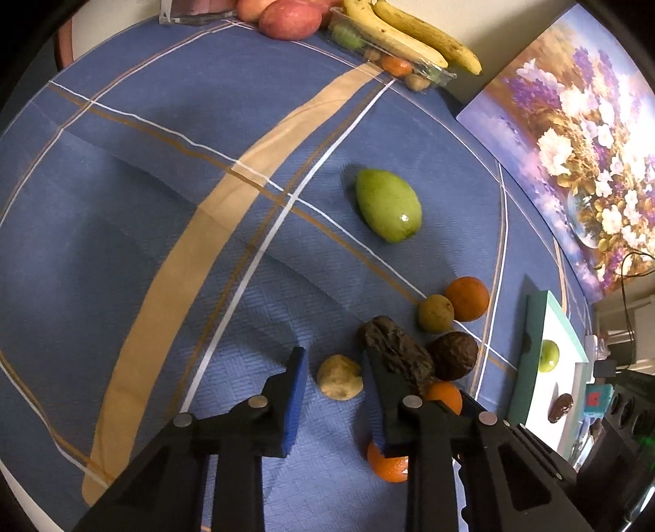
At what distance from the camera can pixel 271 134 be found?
151 mm

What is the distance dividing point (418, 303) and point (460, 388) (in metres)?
0.081

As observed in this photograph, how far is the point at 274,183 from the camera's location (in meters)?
0.144

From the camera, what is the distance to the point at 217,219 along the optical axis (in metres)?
0.127

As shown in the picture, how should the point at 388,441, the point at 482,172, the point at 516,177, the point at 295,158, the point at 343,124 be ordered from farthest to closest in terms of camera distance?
1. the point at 516,177
2. the point at 482,172
3. the point at 343,124
4. the point at 295,158
5. the point at 388,441

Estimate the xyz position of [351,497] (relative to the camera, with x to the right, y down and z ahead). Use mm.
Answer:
(13, 135, 119)

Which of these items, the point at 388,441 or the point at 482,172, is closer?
the point at 388,441

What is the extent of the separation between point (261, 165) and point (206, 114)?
2.72 inches

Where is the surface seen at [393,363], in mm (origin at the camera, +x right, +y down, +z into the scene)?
(33, 40, 126)

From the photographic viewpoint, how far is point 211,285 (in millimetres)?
120

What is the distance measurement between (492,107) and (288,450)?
1.377ft

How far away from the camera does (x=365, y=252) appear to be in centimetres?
15.8

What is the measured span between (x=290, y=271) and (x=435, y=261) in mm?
112

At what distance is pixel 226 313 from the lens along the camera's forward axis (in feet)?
0.395

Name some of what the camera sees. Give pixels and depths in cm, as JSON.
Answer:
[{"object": "pale small fruit", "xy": [339, 376], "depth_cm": 11.9}]

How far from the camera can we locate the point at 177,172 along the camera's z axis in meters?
0.122

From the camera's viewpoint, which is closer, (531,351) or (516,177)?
(531,351)

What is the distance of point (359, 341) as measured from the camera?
14.2 cm
